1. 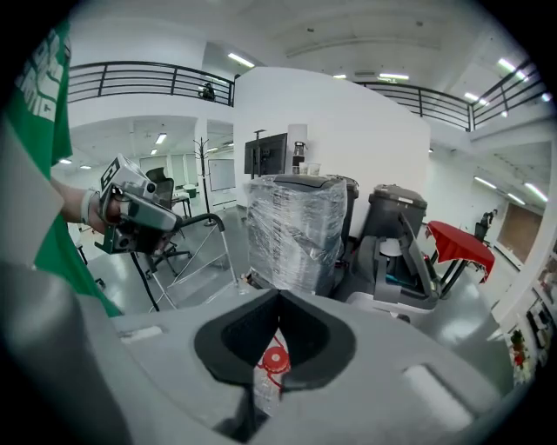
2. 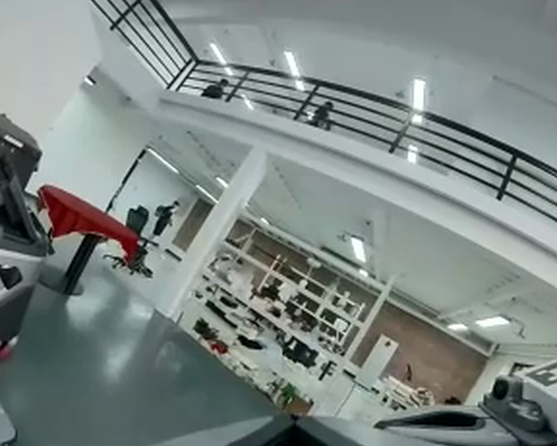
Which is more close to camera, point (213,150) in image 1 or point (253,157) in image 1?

Point (253,157) in image 1.

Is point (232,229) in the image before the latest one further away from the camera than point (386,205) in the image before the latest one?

Yes.

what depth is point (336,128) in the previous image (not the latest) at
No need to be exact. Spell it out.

One hundred sixty-four centimetres.

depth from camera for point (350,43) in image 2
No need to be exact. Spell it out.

Five hundred sixty-two centimetres.

